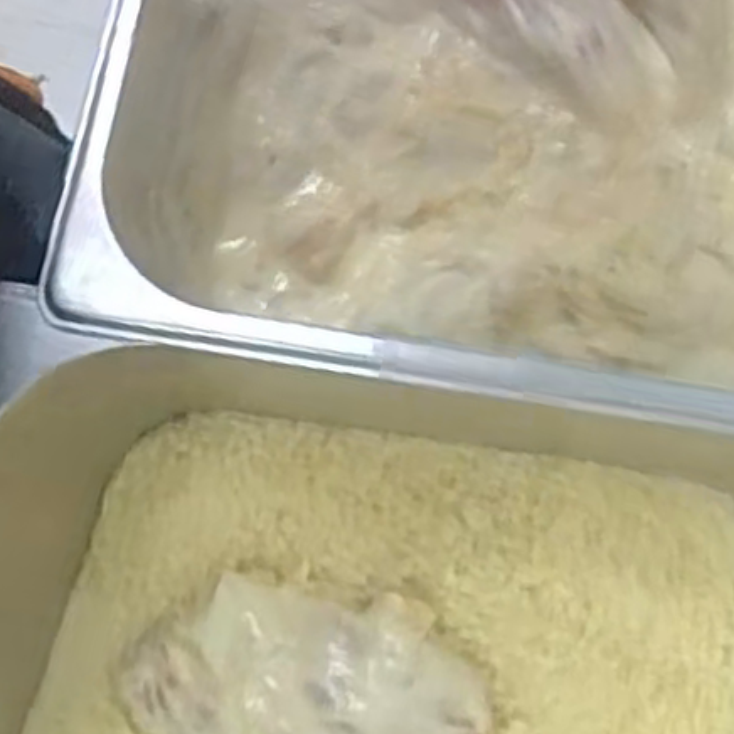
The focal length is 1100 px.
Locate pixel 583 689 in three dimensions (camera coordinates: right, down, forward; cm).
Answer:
(8.4, 12.2, 44.6)

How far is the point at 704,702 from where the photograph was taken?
0.444 m

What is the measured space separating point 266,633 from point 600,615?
0.132 metres

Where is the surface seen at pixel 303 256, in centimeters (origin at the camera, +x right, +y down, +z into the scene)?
(-2.6, -4.6, 44.9)

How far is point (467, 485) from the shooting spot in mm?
474

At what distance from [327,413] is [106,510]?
97mm

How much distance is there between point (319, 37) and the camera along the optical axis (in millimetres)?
463

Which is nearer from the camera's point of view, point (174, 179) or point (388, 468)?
point (174, 179)

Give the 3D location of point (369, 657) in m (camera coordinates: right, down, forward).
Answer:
(0.002, 0.109, 0.448)

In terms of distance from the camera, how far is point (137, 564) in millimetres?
470

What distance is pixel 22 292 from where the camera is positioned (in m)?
0.370

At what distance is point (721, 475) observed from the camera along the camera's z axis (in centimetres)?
44.3

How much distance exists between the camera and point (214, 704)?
45.4 cm

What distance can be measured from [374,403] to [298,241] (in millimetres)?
75

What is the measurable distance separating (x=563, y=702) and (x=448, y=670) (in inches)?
1.82

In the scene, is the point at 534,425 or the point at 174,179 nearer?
the point at 174,179

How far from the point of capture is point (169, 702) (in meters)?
0.450

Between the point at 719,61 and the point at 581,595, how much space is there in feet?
0.748

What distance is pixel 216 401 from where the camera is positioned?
477 mm

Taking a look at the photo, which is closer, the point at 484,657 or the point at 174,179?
the point at 174,179

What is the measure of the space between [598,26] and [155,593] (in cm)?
30.0
